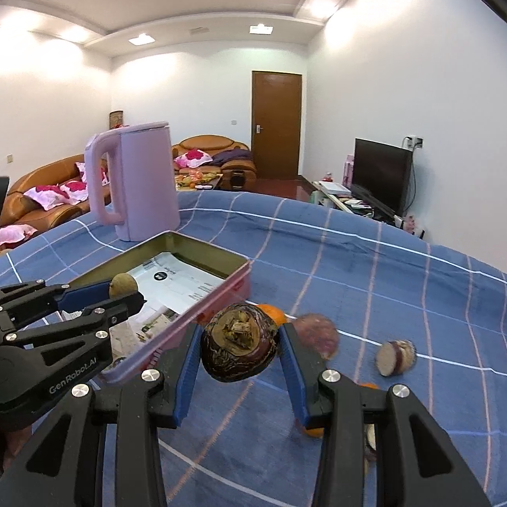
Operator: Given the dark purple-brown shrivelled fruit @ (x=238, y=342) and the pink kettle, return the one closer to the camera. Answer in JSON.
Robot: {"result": "dark purple-brown shrivelled fruit"}
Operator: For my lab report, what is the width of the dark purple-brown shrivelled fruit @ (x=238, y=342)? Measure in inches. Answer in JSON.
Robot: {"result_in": 1.6}
